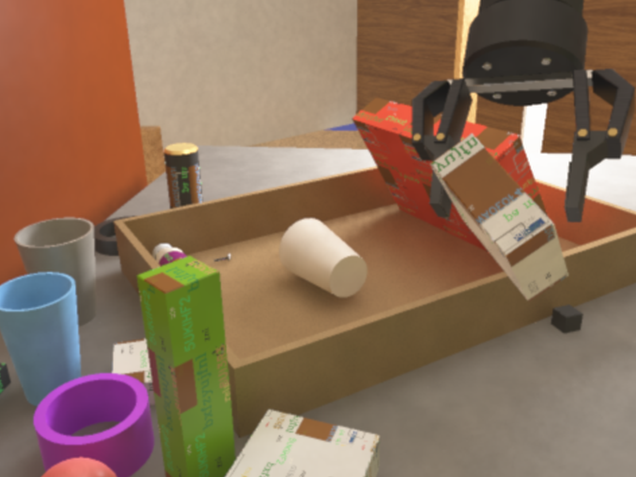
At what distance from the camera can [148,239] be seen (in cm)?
87.8

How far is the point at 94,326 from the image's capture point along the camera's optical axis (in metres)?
0.74

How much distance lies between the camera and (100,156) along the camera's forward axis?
1.32 m

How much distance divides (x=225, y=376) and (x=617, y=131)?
31.6cm

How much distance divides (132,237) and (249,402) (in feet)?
1.08

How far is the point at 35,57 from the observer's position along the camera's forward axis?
3.534ft

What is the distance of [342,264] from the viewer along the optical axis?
29.65 inches

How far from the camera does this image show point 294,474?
18.83 inches

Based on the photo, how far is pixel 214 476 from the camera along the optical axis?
509 mm

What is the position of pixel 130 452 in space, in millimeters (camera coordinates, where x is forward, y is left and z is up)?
(519, 156, -177)

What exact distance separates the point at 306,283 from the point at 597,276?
0.36 meters

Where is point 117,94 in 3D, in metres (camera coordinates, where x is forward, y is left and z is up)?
(1.381, 0.444, 0.318)

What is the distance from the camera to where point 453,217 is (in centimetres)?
92.4

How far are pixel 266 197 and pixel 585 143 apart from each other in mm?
636

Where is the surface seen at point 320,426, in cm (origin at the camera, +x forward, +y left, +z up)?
(52.8, -0.1, -15.6)

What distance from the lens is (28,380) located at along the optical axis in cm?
59.3
